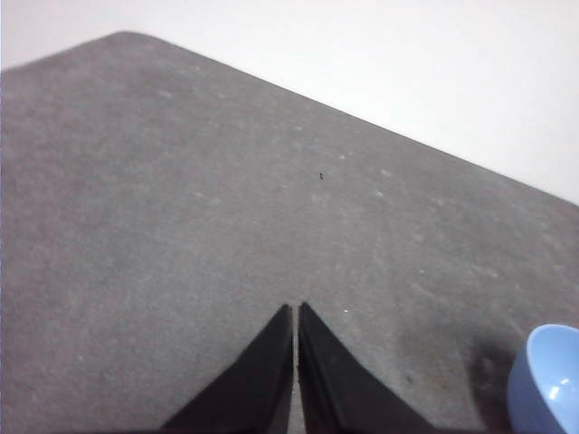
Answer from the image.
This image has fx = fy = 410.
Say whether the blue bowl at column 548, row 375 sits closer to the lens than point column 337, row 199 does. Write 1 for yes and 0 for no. 1
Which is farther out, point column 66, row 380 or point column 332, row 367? point column 66, row 380
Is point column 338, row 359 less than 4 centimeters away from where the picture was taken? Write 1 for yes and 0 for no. 0
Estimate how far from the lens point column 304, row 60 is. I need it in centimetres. 67.8 centimeters
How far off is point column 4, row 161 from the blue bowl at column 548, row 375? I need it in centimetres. 42.6 centimeters
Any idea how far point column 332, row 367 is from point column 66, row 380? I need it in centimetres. 16.8 centimeters
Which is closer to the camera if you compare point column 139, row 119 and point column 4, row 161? point column 4, row 161
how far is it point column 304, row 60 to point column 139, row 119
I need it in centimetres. 34.3 centimeters
